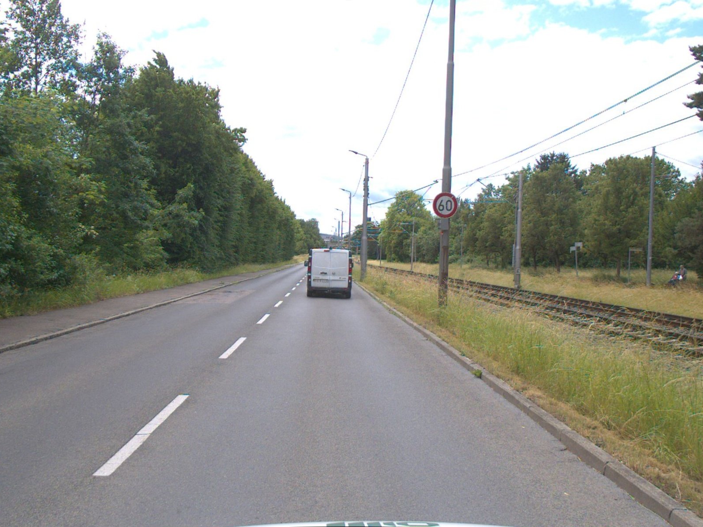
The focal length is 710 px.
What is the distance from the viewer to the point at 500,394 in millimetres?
8463

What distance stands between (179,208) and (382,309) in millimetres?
16764

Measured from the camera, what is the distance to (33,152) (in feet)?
52.3

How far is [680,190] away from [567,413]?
42.4 meters

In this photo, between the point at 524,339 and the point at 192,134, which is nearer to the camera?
the point at 524,339

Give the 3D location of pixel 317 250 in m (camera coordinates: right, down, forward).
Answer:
(-1.38, -0.48, 28.44)

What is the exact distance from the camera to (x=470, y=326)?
45.7 ft

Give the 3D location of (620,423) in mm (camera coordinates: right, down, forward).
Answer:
(2502, 1417, 6627)

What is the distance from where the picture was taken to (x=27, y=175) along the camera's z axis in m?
18.9

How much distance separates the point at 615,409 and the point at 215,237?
47.2 meters

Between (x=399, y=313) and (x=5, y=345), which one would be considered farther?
(x=399, y=313)

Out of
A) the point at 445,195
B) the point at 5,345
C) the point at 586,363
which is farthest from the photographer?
the point at 445,195

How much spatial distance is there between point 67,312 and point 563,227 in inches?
2226

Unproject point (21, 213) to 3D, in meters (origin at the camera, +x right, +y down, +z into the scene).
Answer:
(-8.78, -1.26, 18.78)

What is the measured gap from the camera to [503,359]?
35.3 ft

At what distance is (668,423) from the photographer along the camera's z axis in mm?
5936

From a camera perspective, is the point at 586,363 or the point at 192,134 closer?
the point at 586,363

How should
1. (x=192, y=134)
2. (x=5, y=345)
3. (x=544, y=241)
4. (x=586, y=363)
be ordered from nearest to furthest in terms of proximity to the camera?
(x=586, y=363), (x=5, y=345), (x=192, y=134), (x=544, y=241)

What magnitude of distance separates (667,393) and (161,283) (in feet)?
89.0

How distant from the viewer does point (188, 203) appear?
4394 centimetres

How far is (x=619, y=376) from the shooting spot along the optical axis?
6.67 meters

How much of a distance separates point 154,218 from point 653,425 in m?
33.3

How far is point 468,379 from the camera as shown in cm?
945
